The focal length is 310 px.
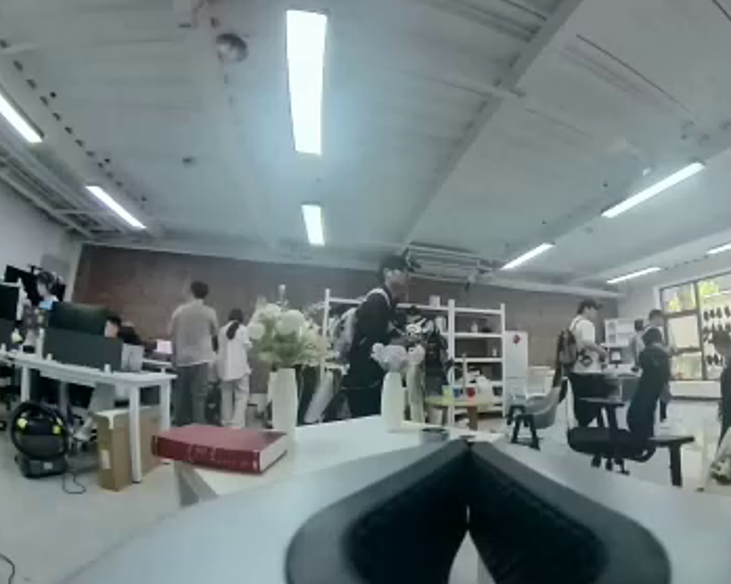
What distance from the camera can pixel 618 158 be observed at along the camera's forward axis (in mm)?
2215

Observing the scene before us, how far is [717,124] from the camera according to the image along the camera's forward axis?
1389 mm

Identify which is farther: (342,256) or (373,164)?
(342,256)

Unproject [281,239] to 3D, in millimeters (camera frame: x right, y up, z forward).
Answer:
(-1364, 833, 5243)

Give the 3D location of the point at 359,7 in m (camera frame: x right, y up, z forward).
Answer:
(-0.145, 1.625, 1.506)

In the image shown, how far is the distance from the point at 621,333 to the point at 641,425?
3.525 m

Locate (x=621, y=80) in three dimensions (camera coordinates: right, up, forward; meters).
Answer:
(1.655, 1.530, 1.466)

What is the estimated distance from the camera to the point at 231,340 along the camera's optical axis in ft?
12.950

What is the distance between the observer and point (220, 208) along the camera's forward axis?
4.298 metres

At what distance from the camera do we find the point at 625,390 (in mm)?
2325

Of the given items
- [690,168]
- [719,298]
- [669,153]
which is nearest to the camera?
[690,168]

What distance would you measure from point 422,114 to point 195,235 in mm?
4257

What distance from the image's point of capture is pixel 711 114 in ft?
4.398

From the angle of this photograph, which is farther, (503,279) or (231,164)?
(503,279)

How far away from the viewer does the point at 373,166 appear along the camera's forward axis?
313.9cm

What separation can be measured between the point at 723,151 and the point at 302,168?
13.451 ft

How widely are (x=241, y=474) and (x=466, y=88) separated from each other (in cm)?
247.7

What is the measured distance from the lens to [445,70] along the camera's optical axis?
164.2 centimetres

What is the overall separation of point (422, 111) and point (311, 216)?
67.69 inches

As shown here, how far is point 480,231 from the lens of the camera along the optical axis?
4.282 meters

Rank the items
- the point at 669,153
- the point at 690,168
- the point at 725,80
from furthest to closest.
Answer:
the point at 669,153 > the point at 690,168 > the point at 725,80

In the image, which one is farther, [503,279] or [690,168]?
[503,279]

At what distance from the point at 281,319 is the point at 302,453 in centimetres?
35.6
